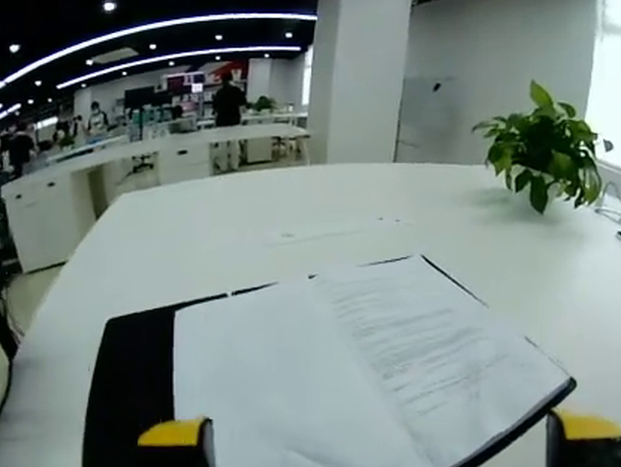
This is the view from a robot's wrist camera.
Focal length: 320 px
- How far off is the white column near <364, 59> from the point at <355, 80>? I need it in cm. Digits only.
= 22.7
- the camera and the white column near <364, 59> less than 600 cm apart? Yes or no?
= Yes.
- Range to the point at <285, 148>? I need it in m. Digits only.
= 4.936
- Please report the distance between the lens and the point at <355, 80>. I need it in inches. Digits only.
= 104.0
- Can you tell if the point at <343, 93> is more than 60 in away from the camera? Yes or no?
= Yes.
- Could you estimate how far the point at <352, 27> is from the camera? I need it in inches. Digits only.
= 95.0
